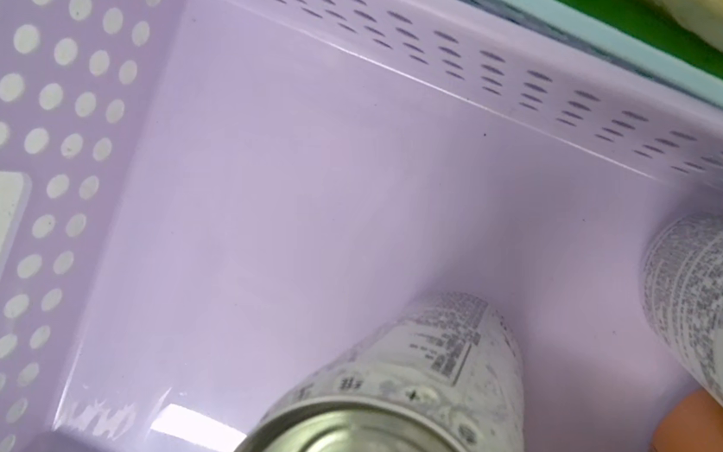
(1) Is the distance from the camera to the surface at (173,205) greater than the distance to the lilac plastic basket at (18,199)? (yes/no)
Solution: yes
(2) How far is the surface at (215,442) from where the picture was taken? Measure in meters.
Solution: approx. 0.264 m
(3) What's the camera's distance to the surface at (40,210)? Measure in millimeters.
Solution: approx. 232 mm
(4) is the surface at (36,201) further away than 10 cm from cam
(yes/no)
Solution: yes
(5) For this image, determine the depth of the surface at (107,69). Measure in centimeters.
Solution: approx. 23.4 cm
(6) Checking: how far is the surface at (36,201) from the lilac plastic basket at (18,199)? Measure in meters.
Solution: approx. 0.005 m
